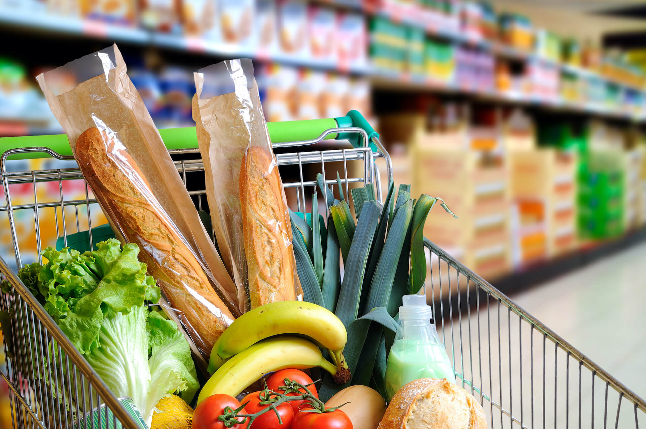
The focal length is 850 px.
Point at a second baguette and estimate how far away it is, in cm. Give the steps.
Pixel: (153, 238)
Endpoints: (83, 132), (217, 337)
Apparent span = sqrt((217 - 83)^2 + (337 - 132)^2) = 245 px
True span: about 32.7 cm
Distance from the camera = focal length * true span / apparent span = 850 * 32.7 / 245 = 113.4 cm
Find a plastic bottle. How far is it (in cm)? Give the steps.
Pixel: (415, 348)
Endpoints: (389, 400), (419, 294)
Apparent span = sqrt((419 - 389)^2 + (400 - 294)^2) = 110 px
True span: about 13.9 cm
Distance from the camera = focal length * true span / apparent span = 850 * 13.9 / 110 = 107.4 cm
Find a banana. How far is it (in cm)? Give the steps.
Pixel: (267, 364)
Endpoints: (204, 386), (320, 352)
Apparent span = sqrt((320 - 204)^2 + (386 - 352)^2) = 121 px
True span: about 15.2 cm
Distance from the camera = focal length * true span / apparent span = 850 * 15.2 / 121 = 106.8 cm
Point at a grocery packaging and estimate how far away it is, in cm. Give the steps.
Pixel: (143, 190)
Endpoints: (73, 63), (218, 334)
Apparent span = sqrt((218 - 73)^2 + (334 - 63)^2) = 307 px
True span: about 41.6 cm
Distance from the camera = focal length * true span / apparent span = 850 * 41.6 / 307 = 115.2 cm
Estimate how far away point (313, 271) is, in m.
1.201
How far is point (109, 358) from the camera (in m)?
1.006
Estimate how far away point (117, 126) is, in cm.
116.6
